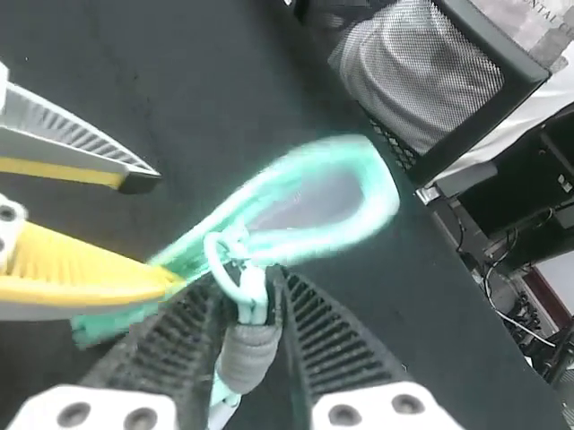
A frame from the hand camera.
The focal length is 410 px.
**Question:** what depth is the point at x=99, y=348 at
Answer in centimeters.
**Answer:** Estimated at 30.4 centimeters.

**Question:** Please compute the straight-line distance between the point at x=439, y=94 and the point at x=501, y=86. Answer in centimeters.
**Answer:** approx 14.6 centimeters

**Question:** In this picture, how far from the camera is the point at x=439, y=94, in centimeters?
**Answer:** It's 61.3 centimeters away.

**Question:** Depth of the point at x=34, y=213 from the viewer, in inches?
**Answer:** The depth is 12.9 inches.

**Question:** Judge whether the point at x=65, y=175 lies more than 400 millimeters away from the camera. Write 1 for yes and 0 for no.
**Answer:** 0

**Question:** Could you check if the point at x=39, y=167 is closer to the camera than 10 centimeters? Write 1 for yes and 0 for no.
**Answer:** 0

